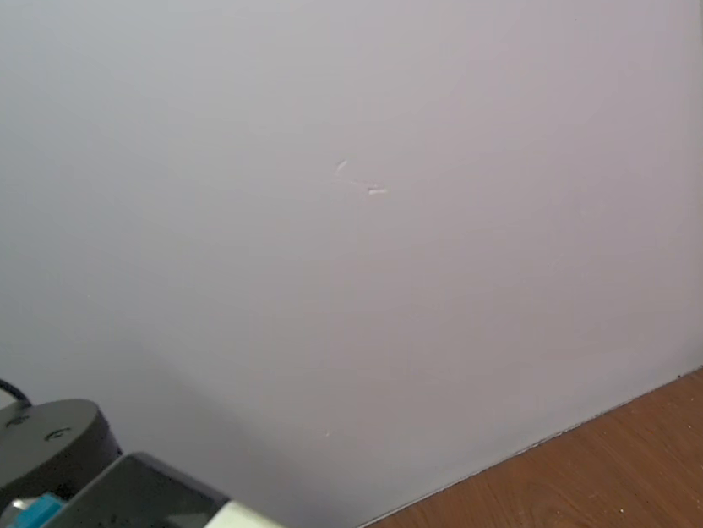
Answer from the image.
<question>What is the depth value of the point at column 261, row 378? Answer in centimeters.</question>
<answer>Around 65.4 centimeters.</answer>
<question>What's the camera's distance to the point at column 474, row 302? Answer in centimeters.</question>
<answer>Estimated at 68.2 centimeters.</answer>
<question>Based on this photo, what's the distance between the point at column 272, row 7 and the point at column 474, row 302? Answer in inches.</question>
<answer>Estimated: 13.6 inches.</answer>
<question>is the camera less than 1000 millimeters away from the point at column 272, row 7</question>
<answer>yes</answer>
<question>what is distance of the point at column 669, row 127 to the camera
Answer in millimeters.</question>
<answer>Looks like 667 millimeters.</answer>
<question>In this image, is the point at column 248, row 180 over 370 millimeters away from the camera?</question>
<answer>yes</answer>
